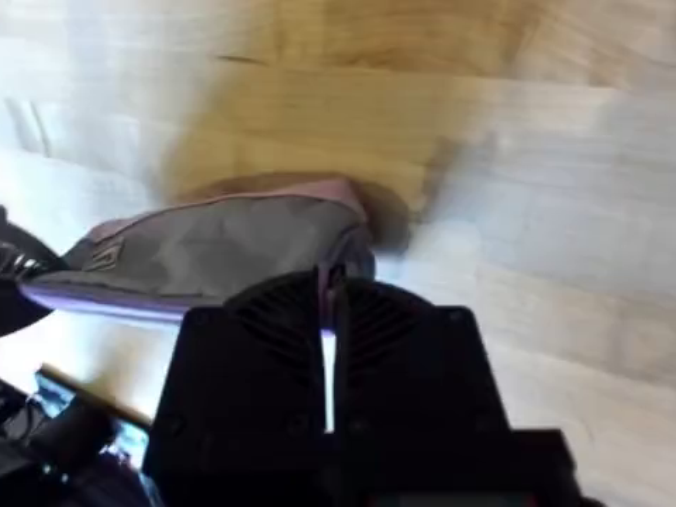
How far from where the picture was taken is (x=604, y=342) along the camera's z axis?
0.27m

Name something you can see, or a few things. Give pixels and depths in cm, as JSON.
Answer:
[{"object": "bag", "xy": [221, 244], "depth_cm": 27.0}]

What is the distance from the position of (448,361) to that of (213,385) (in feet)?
0.19

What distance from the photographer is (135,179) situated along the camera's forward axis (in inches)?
15.16

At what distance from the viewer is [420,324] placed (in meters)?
0.14

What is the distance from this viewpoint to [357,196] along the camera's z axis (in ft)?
0.97

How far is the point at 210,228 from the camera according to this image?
0.28 m

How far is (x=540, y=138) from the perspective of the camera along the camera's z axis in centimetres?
23.8

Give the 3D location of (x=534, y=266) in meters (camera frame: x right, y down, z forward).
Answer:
(0.100, 0.007, 0.265)

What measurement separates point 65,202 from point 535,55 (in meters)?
0.39

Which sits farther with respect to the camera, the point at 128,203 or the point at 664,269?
the point at 128,203

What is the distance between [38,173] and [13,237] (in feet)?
0.53

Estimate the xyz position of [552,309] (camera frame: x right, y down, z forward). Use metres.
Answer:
(0.111, 0.029, 0.271)

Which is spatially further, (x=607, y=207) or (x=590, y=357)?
(x=590, y=357)

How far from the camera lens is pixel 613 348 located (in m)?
0.26

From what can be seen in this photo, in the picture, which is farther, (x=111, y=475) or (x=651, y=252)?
(x=111, y=475)

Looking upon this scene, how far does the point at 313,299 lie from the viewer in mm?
162

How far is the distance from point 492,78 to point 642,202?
8.6 cm
